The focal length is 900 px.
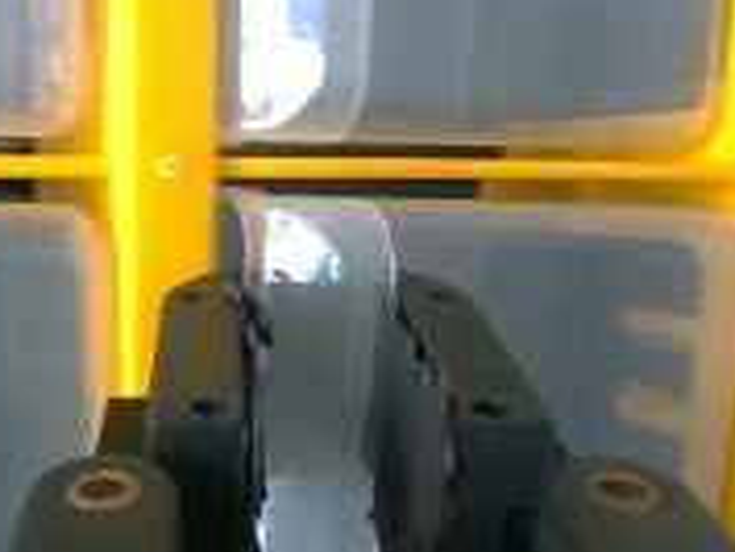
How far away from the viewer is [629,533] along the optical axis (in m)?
0.070

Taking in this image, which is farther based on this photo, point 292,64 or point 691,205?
point 691,205

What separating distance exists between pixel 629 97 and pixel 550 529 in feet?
0.273

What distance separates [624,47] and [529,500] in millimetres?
81

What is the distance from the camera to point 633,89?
138 mm

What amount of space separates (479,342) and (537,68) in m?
0.056

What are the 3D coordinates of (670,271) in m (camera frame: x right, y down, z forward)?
(0.044, 0.000, 0.144)

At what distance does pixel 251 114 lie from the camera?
10.5 cm

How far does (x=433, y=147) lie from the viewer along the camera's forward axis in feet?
0.384

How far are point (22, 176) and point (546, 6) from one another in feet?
0.242

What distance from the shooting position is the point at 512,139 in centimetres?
12.8

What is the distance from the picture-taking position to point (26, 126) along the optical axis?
9.9 cm

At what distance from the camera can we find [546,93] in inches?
5.11

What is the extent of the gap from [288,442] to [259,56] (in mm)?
45

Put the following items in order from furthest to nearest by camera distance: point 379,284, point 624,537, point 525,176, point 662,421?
point 662,421 → point 525,176 → point 379,284 → point 624,537

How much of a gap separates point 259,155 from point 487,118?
0.116 ft

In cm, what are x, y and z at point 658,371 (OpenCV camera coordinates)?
(4.4, 1.5, 14.7)

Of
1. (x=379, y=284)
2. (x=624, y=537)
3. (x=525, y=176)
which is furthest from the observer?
(x=525, y=176)

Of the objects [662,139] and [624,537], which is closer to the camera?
[624,537]

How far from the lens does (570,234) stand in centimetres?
13.4

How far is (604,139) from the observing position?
0.136m

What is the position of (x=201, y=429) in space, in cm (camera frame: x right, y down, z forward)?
(-1.4, 1.3, 7.3)
